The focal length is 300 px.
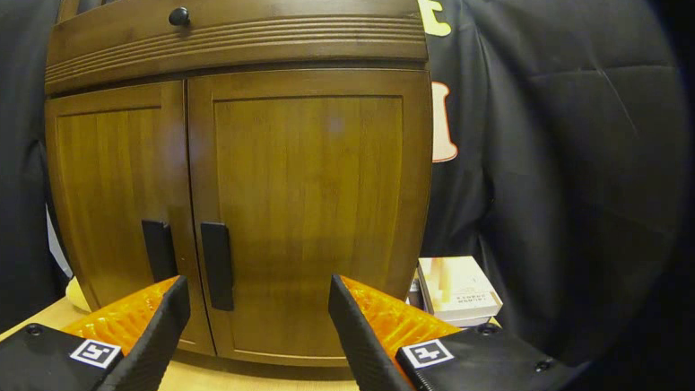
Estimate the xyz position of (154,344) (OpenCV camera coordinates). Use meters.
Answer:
(-0.068, 0.072, 0.080)

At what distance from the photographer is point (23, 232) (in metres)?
0.508

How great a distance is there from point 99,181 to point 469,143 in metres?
1.159

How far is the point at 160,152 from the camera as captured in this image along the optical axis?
0.953ft

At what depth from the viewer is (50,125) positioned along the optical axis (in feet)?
0.814

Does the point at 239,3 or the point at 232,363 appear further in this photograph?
the point at 232,363

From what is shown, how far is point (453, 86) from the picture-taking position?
1014 mm

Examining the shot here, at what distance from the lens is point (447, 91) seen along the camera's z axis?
101.1 cm

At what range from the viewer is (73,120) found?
0.256 metres

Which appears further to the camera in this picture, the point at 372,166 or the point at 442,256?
the point at 442,256

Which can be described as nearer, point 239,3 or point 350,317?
point 350,317

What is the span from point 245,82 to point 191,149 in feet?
0.363

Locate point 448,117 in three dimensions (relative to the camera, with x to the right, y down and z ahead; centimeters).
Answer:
(41.1, -31.7, 104.0)

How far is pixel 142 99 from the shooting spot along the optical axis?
264mm

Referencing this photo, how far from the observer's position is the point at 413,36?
275 millimetres

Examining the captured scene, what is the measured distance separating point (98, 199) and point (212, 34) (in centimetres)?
31.7

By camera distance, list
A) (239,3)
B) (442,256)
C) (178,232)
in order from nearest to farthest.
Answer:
(239,3), (178,232), (442,256)

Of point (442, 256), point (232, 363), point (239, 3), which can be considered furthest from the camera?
point (442, 256)

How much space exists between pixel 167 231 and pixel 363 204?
0.808 ft

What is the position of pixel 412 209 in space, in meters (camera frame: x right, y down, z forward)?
(0.077, 0.020, 0.337)

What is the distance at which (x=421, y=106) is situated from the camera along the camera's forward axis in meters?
0.298

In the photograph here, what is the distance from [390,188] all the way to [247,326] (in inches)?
12.55

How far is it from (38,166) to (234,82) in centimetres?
98.6
